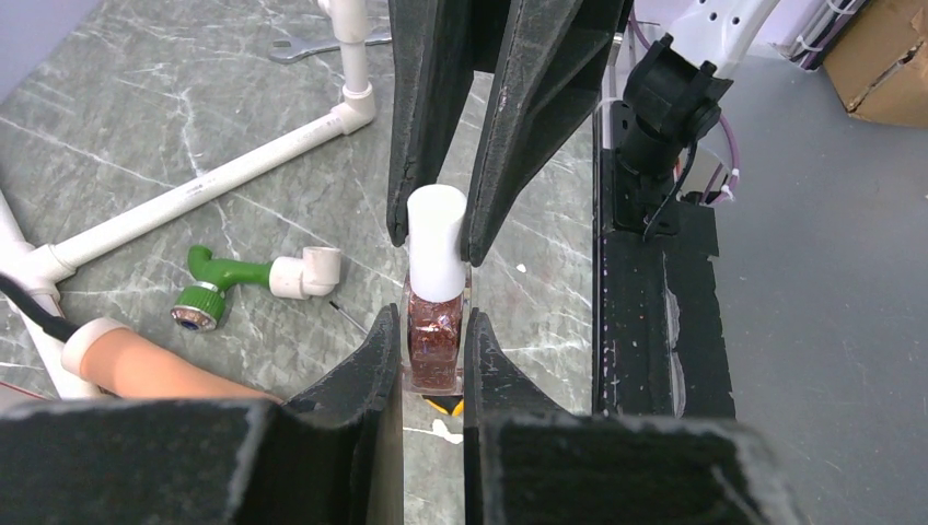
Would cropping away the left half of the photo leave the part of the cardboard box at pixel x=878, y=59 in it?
Yes
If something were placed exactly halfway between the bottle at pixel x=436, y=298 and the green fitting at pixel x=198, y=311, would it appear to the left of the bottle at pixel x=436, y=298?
Yes
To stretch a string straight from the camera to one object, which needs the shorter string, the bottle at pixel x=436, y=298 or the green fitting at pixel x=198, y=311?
The bottle
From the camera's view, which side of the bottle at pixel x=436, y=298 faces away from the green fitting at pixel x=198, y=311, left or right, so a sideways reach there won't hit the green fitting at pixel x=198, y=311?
Right
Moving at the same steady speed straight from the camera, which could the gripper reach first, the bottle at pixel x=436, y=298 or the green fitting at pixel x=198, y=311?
The bottle
